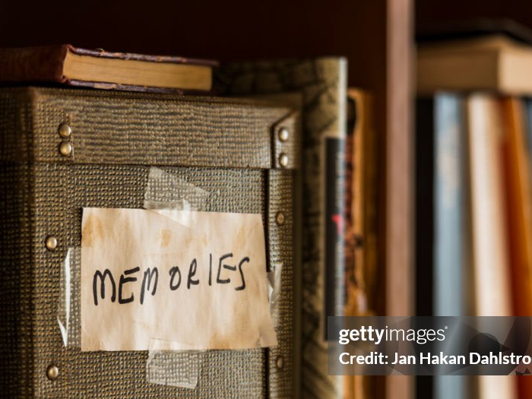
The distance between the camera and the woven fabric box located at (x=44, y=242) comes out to 61 centimeters.
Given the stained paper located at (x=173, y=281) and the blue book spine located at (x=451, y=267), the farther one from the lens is the blue book spine.
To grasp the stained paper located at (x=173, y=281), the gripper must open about 8 centimeters.
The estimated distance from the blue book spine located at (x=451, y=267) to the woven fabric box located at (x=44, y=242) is 23 centimeters.
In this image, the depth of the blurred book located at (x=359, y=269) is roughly 71 centimeters.
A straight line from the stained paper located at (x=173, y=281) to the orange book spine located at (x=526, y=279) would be 22 centimeters long.
